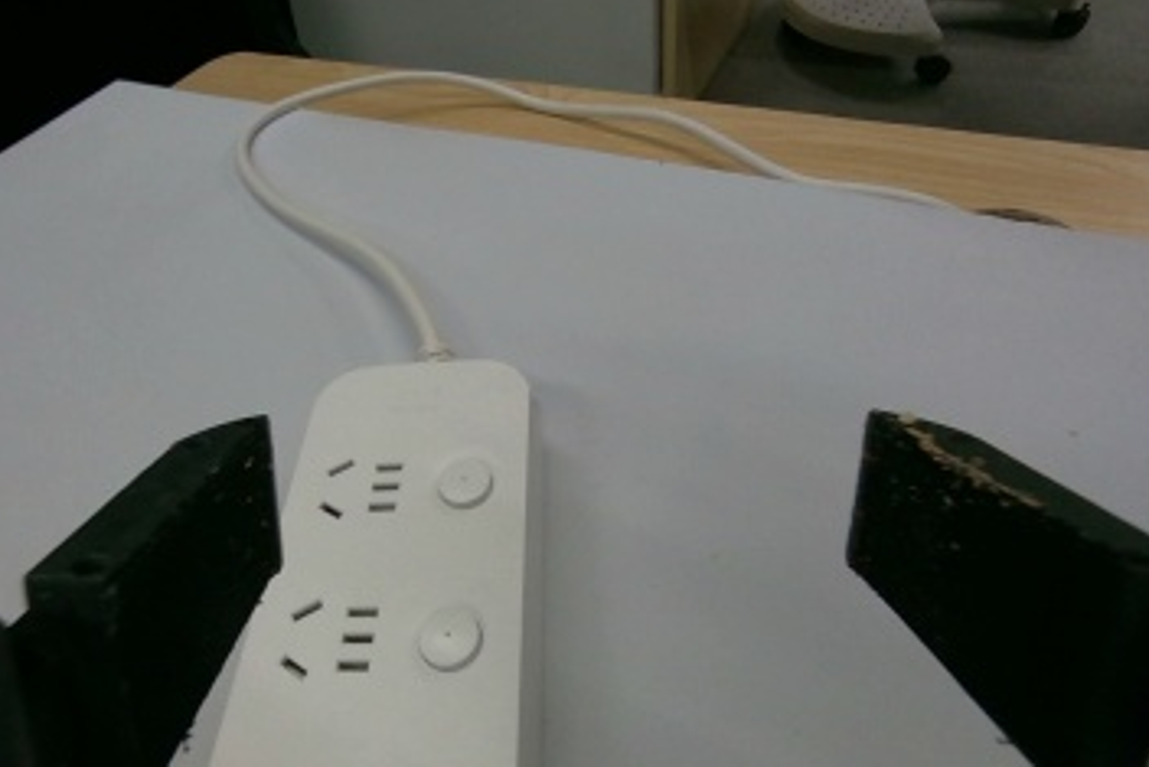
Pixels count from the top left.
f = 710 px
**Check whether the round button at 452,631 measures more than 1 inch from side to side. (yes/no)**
no

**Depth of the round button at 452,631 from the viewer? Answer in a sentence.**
In this image, the depth of the round button at 452,631 is roughly 6.2 inches.

